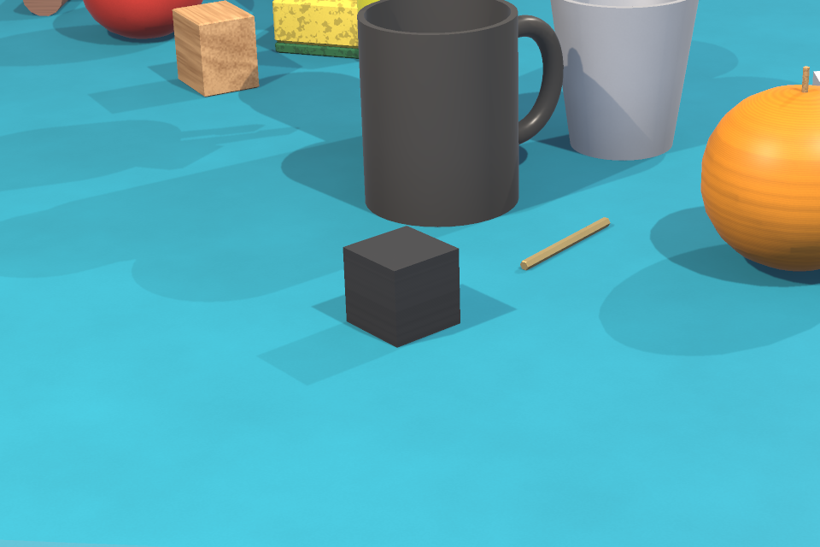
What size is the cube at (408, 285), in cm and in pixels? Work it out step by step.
Real span ≈ 4.4 cm
Edges: (345, 289), (459, 283)
Span in the image = √((459 - 345)² + (289 - 283)²) = 114 px
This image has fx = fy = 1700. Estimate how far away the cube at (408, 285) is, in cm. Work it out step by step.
Distance from the camera = focal length × real span / span in the image = 1700 × 4.4 / 114 = 65.6 cm
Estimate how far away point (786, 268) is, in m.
0.685
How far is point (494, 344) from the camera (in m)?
0.646
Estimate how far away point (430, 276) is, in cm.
64.5
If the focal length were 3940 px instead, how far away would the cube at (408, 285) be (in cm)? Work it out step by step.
Distance from the camera = focal length × real span / span in the image = 3940 × 4.4 / 114 = 152.1 cm
